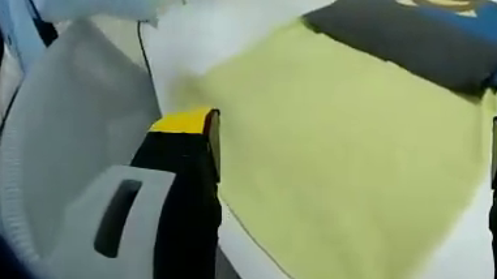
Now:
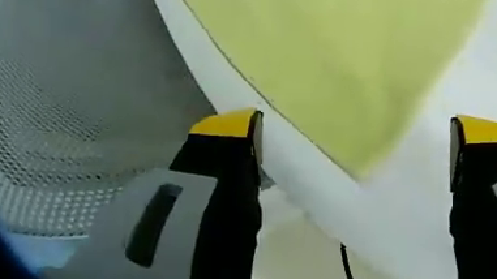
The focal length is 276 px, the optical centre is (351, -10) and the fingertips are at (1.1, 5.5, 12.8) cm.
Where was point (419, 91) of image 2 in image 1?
[409, 267]
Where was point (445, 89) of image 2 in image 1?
[433, 264]
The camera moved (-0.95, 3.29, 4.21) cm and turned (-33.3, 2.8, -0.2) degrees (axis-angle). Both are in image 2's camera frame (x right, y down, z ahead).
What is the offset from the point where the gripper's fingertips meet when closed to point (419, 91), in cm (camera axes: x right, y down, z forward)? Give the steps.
Same point in image 1: (409, 267)
Lens distortion: too large to triangulate
Depth ≈ 14.5 cm
Right of the camera ≈ 3.8 cm
Down from the camera ≈ 5.7 cm
From the fingertips = (right, down, depth) - fingertips = (3.8, 5.7, 14.5) - (1.1, 5.5, 12.8) = (2.7, 0.2, 1.7) cm
If I closed now, would that point be between the fingertips? no
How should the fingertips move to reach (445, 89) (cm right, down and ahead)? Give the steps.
Same point in image 1: (433, 264)
Lens distortion: too large to triangulate
Depth ≈ 14.4 cm
Right of the camera ≈ 5.4 cm
Down from the camera ≈ 5.6 cm
From the fingertips = (right, down, depth) - fingertips = (5.4, 5.6, 14.4) - (1.1, 5.5, 12.8) = (4.3, 0.1, 1.6) cm
If I closed now, would that point be between the fingertips? no
